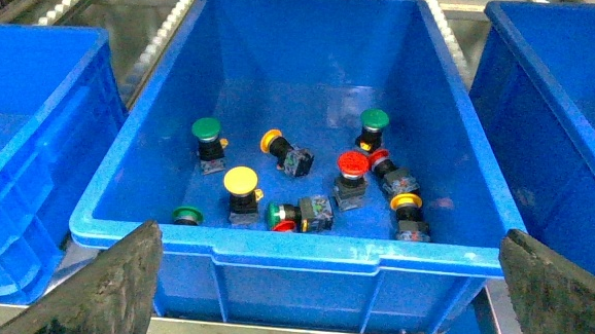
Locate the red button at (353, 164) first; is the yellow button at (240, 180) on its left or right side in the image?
Left.

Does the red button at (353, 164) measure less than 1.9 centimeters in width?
Nope.

